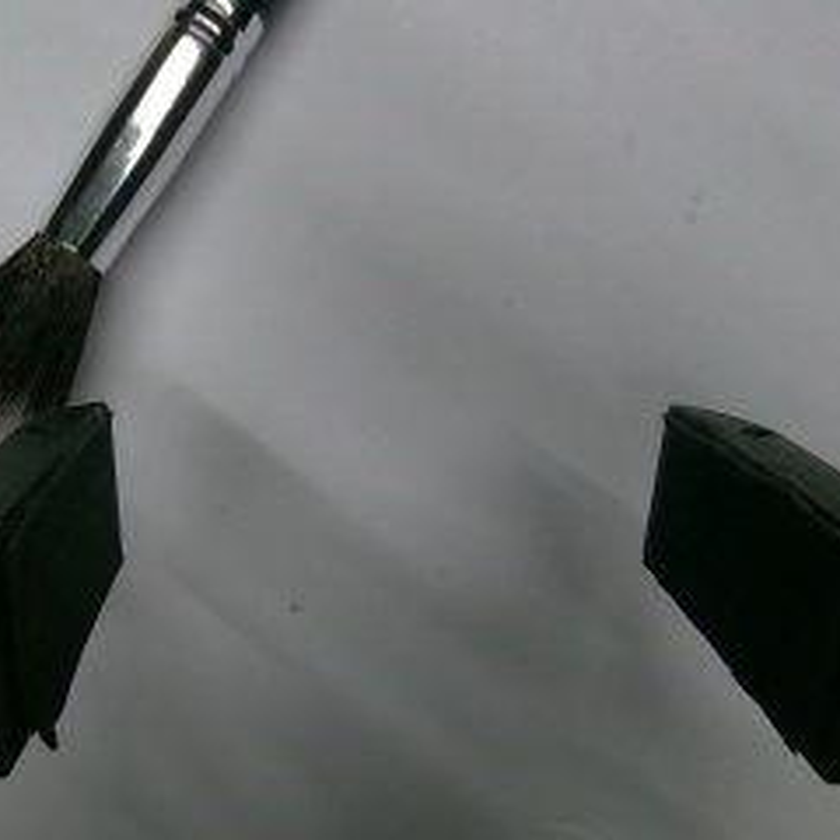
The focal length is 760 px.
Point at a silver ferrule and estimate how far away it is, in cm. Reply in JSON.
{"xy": [201, 47], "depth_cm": 11.1}
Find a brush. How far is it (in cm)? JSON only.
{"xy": [5, 341], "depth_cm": 10.9}
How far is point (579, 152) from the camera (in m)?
0.121
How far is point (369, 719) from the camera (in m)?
0.116
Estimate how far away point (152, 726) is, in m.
0.116
